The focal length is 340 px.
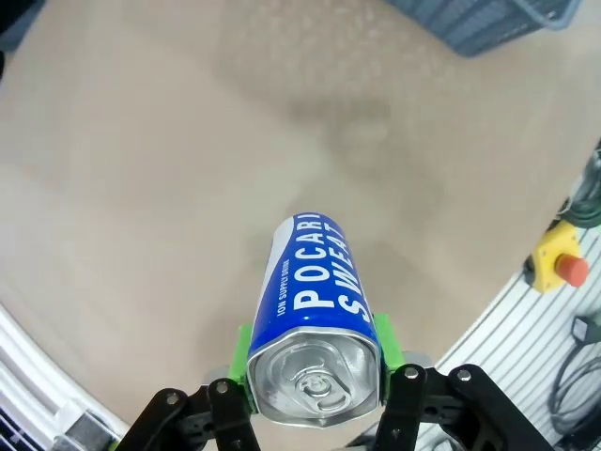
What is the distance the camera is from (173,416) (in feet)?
0.284

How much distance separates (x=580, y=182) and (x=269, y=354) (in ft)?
1.702

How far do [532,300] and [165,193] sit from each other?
0.508 m

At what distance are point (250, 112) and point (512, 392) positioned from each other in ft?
1.911

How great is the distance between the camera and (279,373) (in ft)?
0.344

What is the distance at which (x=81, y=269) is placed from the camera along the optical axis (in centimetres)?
30.3

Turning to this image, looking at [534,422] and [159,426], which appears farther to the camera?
[534,422]

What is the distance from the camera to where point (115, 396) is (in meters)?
0.336

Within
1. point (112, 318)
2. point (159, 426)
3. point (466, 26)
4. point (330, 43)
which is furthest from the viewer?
point (112, 318)

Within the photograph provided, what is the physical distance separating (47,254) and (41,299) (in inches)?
2.46

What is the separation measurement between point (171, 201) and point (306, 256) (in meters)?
0.184

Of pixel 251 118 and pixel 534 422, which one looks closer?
pixel 251 118

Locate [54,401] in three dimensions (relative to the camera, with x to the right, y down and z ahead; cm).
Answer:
(-34.0, 23.5, 34.0)

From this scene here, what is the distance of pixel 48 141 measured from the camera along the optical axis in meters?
0.277

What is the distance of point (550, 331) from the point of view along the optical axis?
0.434m

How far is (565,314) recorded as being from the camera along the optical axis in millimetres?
427

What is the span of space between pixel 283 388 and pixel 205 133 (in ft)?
0.743

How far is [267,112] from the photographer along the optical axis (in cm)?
26.7

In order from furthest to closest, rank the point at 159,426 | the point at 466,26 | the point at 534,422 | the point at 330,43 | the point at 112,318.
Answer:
the point at 534,422 → the point at 112,318 → the point at 330,43 → the point at 466,26 → the point at 159,426

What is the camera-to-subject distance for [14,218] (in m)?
0.296

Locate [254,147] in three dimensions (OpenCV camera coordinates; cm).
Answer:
(-3.8, -6.8, 27.3)

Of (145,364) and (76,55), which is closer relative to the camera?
(76,55)

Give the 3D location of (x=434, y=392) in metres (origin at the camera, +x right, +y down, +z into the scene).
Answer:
(0.041, 0.050, 0.092)
